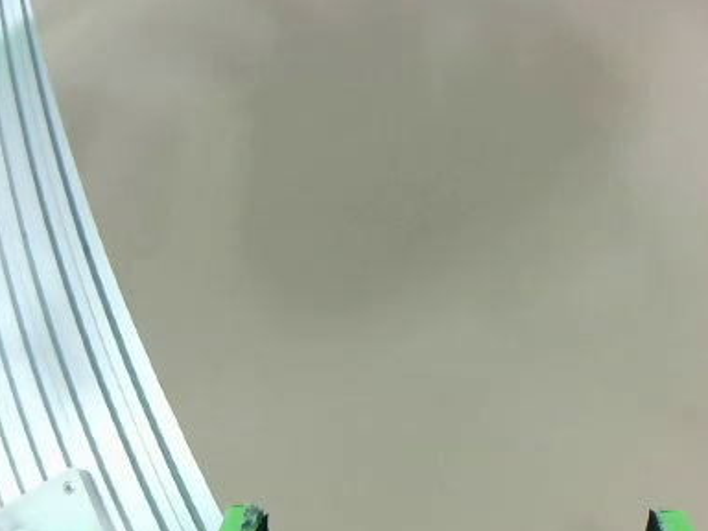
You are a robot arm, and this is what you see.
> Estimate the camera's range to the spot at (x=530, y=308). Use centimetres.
35.2 centimetres
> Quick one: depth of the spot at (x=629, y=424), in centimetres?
32.5 centimetres
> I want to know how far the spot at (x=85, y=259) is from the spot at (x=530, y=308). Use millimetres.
406 millimetres
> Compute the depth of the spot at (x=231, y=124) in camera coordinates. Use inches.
16.4 inches
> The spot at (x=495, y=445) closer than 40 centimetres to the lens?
Yes
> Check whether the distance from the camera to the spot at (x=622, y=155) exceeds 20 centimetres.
Yes
